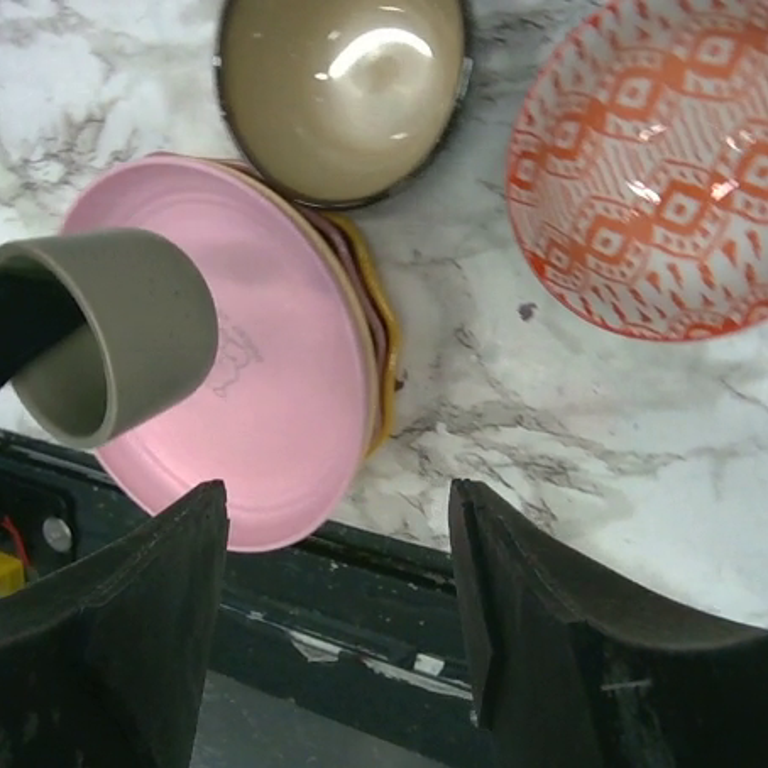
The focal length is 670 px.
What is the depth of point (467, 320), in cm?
32.7
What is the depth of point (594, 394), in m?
0.311
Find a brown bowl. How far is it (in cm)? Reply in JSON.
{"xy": [340, 92], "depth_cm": 30.7}
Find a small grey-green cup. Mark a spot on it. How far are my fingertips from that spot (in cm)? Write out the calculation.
Where the fingertips would meet: pixel (341, 498), depth ≈ 14.9 cm
Small grey-green cup: pixel (142, 354), depth ≈ 19.7 cm
Forward = object depth - fingertip depth = 19.7 - 14.9 = 4.8 cm
Right of the fingertips ≈ -6.1 cm
Down from the fingertips ≈ -3.6 cm
Straight-line distance = √(forward² + right² + down²) = √(4.8² + (-6.1)² + (-3.6)²) = 8.6 cm
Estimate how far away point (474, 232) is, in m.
0.313
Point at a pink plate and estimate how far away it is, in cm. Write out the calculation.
Location: (278, 427)
Edge pixels: (197, 161), (256, 551)
Span in the image = √((256 - 197)² + (551 - 161)²) = 394 px
Real span ≈ 19.0 cm
Distance = focal length × real span / span in the image = 670 × 19.0 / 394 = 32.3 cm
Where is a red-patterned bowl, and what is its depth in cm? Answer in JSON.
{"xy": [702, 144], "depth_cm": 25.5}
